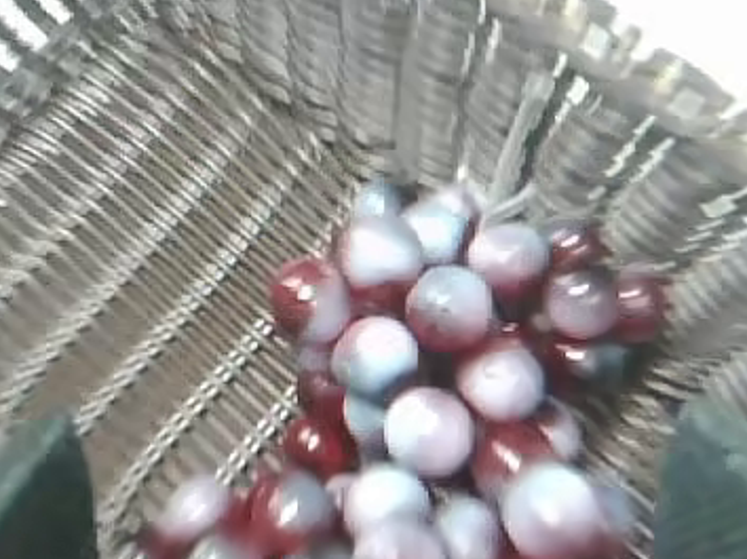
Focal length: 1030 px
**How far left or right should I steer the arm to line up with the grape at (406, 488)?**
0.7 centimeters right

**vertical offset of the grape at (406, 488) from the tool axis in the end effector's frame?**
6.0 centimeters down

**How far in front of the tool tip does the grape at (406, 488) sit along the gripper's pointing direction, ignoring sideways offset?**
8.4 centimeters

